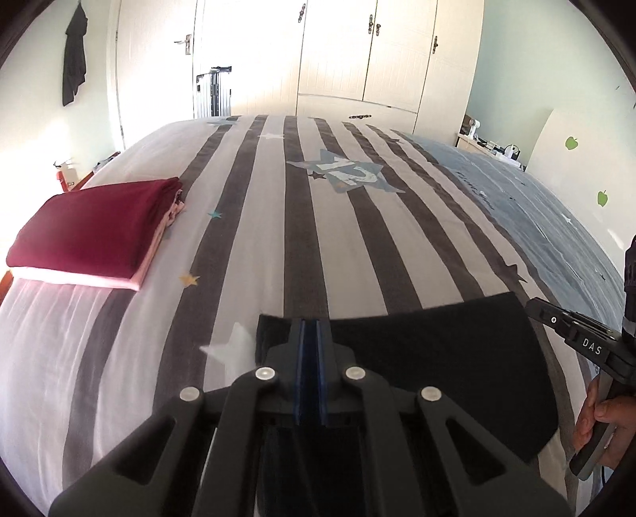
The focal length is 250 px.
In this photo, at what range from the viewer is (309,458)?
122mm

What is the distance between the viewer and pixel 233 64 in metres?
0.981

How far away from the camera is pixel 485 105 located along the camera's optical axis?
4.054 ft

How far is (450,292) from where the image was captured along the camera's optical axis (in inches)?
9.74

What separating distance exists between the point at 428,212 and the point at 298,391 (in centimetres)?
38.0

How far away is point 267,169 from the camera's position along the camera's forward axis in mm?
417

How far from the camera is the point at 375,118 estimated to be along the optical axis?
1298 mm

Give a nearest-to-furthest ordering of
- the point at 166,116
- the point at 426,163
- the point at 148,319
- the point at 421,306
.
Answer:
the point at 148,319 < the point at 421,306 < the point at 426,163 < the point at 166,116

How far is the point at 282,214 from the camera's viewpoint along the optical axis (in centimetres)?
31.9

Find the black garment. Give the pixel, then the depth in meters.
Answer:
(417,358), 0.162 meters

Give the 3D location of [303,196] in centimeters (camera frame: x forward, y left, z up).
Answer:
(35.9, 1.4, 9.4)

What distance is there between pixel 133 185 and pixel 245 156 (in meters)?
0.243

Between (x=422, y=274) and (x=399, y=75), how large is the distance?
4.760 feet

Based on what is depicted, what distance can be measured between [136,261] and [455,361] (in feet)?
1.027

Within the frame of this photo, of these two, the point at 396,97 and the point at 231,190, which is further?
the point at 396,97

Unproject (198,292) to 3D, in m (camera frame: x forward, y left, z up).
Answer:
(0.213, 0.109, -0.032)

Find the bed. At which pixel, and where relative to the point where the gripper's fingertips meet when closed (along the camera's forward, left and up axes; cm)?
[278, 238], offset (15.2, 4.0, 5.8)

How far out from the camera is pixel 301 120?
0.715m

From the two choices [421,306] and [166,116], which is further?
[166,116]
